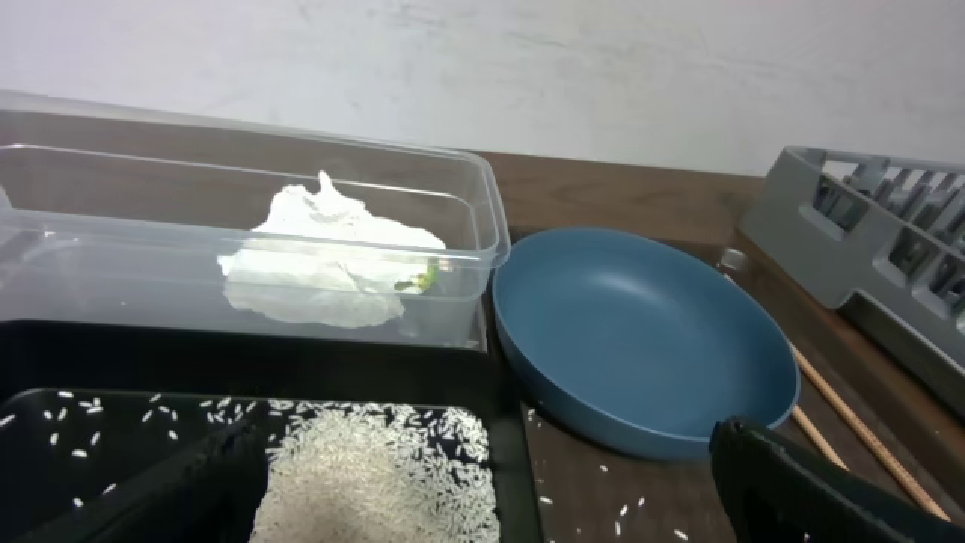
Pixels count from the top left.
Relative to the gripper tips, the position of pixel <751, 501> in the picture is lower.
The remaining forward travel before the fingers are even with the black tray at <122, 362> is 0.134 m.
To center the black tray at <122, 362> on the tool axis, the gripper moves 0.188 m to the left and 0.081 m down.
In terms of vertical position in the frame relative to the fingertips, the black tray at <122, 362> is further up.
